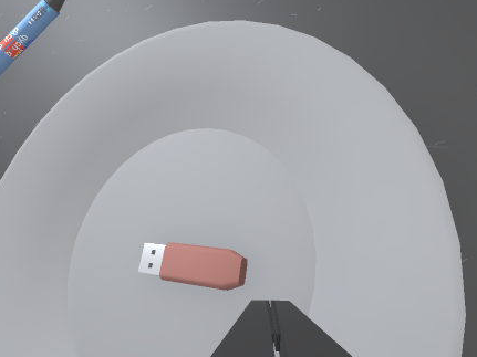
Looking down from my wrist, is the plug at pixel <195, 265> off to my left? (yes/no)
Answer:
yes
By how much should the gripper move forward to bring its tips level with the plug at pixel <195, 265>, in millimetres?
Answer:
The plug at pixel <195, 265>: 23 mm.
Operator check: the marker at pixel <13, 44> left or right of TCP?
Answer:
Going by the photo, left.
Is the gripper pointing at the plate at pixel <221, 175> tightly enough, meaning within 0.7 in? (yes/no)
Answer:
no
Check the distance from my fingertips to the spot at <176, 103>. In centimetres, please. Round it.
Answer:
It measures 10 cm.
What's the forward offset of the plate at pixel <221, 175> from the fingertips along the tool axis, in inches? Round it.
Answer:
2 in.
